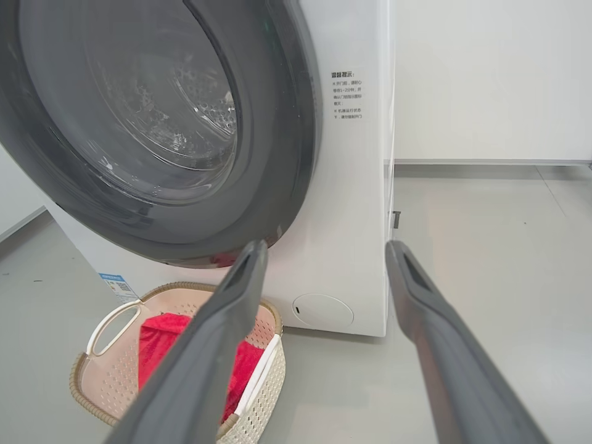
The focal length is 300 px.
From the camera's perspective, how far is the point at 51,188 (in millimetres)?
450

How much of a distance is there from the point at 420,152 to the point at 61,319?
103.7cm

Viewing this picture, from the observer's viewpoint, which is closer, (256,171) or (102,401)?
(256,171)

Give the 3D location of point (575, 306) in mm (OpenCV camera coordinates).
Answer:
(514, 157, 518)

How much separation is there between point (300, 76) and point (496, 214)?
73.3cm

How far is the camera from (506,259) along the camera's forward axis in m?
0.64

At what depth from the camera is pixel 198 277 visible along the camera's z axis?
1.740ft

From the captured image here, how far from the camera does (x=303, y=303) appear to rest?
0.50 meters

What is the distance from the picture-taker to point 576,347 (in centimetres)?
46.1

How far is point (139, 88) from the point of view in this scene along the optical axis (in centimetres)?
39.9

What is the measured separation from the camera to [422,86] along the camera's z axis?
77.9 cm

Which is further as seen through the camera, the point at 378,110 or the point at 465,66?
the point at 465,66

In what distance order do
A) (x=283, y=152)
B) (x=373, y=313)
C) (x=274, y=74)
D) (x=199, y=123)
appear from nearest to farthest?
(x=274, y=74)
(x=283, y=152)
(x=199, y=123)
(x=373, y=313)

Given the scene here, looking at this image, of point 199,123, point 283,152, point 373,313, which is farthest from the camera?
point 373,313

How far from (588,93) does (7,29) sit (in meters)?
1.09

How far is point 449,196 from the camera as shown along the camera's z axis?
849 millimetres

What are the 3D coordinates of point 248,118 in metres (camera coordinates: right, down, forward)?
(-0.045, -0.099, 0.291)

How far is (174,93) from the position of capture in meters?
0.39

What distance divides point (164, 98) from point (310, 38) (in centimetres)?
22.7

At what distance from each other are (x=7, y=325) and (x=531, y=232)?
1279mm

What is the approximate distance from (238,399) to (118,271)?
1.141 ft

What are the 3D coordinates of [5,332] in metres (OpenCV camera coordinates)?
(-0.683, 0.259, 0.722)

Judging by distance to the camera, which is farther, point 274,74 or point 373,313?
point 373,313
